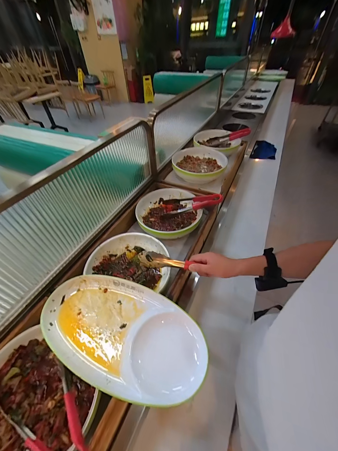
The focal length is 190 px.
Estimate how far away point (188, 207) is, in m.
0.697
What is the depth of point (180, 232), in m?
0.682
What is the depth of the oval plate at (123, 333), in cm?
39.9
